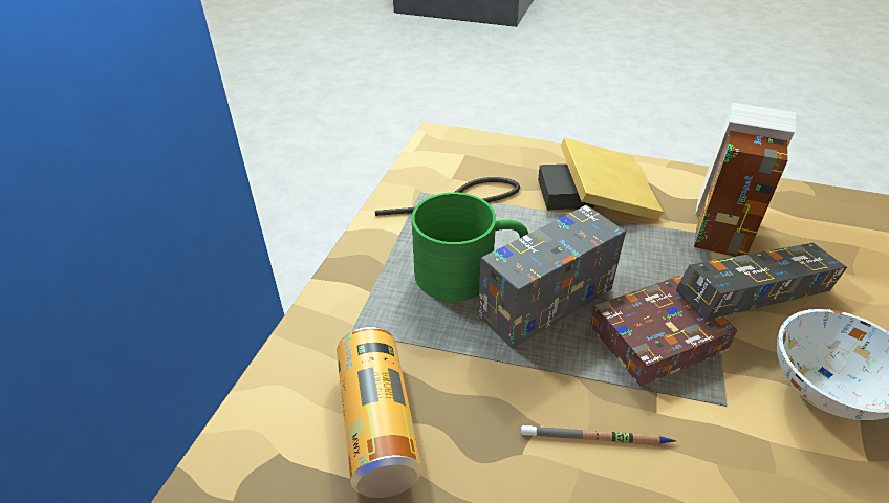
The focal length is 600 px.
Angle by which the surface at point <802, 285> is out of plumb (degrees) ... 0
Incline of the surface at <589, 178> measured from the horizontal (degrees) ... 18
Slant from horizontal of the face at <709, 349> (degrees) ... 90
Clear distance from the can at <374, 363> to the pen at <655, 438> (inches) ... 3.6
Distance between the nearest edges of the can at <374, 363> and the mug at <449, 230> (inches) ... 3.4
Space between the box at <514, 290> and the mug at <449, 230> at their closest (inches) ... 0.9
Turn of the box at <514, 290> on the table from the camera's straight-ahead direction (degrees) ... 55
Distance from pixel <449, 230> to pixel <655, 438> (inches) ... 11.6
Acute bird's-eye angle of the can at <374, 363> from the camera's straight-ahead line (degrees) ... 12
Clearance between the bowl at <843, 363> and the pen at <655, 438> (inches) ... 4.3
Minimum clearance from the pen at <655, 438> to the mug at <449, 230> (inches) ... 6.2
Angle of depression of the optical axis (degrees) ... 41
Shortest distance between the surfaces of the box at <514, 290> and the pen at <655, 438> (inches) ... 3.3
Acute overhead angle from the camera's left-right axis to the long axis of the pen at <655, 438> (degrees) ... 5
